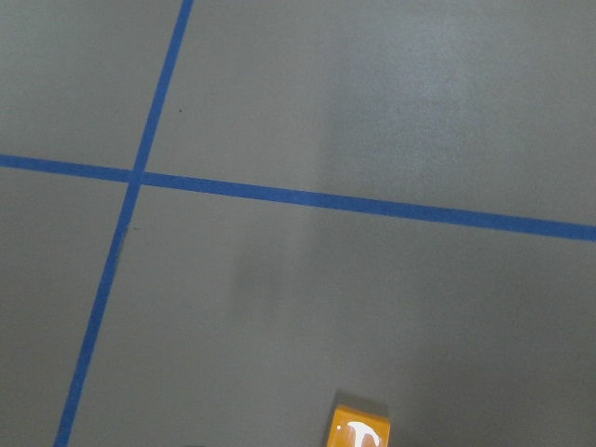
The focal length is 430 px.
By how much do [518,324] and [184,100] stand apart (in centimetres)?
27.6

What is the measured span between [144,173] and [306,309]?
157mm

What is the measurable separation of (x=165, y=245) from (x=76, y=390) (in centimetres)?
11.2

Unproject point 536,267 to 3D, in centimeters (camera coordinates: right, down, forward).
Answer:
(14.3, 2.8, 25.9)

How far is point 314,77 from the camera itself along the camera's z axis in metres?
0.315

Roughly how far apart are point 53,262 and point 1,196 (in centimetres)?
7.6

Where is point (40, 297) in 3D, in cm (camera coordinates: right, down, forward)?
(-18.6, 5.4, 30.9)

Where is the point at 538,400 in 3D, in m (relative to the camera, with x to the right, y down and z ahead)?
(0.135, 0.101, 0.242)

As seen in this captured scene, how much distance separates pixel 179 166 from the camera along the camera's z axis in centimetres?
31.6

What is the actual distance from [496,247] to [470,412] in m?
0.098

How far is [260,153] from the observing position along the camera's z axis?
308mm

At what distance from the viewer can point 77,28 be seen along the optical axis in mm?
364

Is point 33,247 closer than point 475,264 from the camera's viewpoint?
No

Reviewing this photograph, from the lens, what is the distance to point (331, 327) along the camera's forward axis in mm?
271

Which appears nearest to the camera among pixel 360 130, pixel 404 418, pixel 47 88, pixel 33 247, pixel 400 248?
pixel 404 418

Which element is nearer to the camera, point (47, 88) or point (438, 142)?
point (438, 142)

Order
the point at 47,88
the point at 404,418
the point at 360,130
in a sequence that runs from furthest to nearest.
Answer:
the point at 47,88
the point at 360,130
the point at 404,418

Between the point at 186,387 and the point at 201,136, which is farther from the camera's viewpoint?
the point at 201,136

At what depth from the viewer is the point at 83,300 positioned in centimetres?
30.2

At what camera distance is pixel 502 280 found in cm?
26.1

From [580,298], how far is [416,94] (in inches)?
6.47

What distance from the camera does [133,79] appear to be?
1.121ft

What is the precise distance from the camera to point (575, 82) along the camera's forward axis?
11.14 inches
